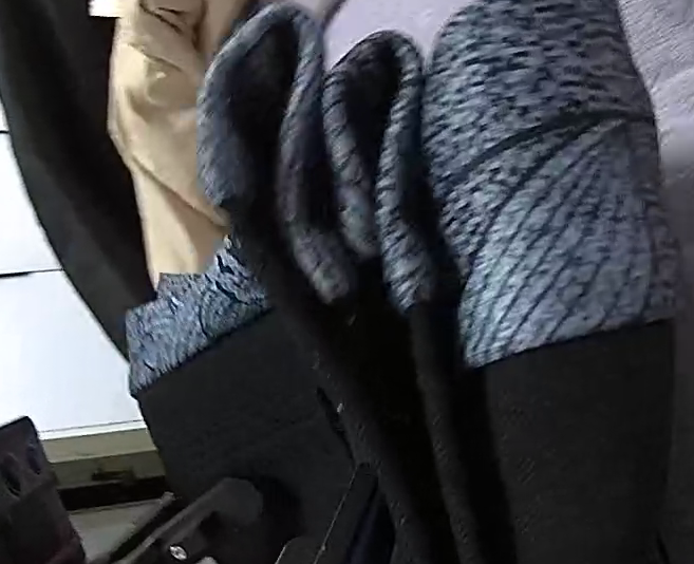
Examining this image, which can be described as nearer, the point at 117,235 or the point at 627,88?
the point at 627,88

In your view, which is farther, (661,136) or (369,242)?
(661,136)

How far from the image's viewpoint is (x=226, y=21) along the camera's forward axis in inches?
17.20

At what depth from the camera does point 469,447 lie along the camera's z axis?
0.09m

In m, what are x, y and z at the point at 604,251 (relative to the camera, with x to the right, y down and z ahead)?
(0.031, -0.004, 0.075)

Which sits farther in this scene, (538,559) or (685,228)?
(685,228)

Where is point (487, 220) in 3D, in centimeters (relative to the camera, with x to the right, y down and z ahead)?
(1.8, -0.8, 8.1)

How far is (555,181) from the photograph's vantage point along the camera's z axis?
0.257 feet

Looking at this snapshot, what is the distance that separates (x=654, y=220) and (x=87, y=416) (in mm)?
1564

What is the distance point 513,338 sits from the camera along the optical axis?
0.255 ft

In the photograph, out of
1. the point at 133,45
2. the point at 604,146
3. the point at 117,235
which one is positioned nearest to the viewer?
the point at 604,146

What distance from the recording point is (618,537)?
0.08 metres

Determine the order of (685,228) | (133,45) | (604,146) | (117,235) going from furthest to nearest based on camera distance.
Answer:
(117,235), (133,45), (685,228), (604,146)

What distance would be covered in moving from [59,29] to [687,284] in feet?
1.65

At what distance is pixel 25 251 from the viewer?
1440 millimetres

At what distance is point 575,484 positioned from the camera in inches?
3.04

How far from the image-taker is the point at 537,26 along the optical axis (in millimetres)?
82

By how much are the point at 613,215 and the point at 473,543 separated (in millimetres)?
50

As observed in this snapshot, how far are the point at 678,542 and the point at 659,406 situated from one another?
25 millimetres

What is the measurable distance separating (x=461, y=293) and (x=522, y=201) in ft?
0.05

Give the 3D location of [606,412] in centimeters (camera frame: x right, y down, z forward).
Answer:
(3.2, 1.6, 7.6)

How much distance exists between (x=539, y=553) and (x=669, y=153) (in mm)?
116

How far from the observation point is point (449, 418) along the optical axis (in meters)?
0.09
